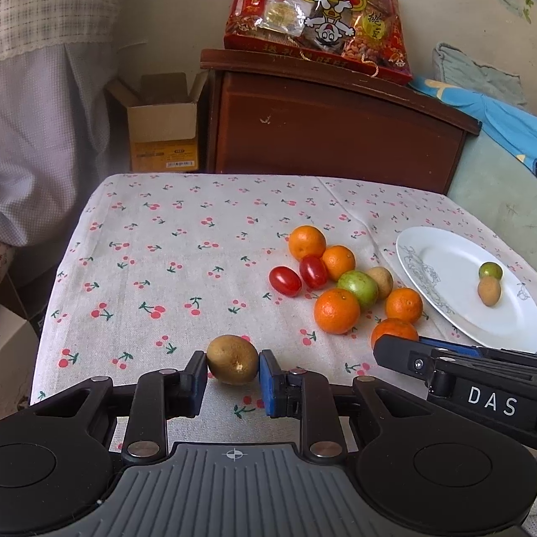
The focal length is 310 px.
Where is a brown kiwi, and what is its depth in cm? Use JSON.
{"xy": [232, 358], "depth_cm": 14.3}
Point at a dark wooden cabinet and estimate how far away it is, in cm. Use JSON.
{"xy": [331, 123], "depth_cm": 39.6}
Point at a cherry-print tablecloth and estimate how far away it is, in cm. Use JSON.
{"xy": [168, 261], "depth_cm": 24.9}
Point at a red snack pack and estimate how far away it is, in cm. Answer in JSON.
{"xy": [318, 31], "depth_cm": 44.0}
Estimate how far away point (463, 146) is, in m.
0.434
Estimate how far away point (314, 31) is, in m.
0.439
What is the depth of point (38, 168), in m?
0.392
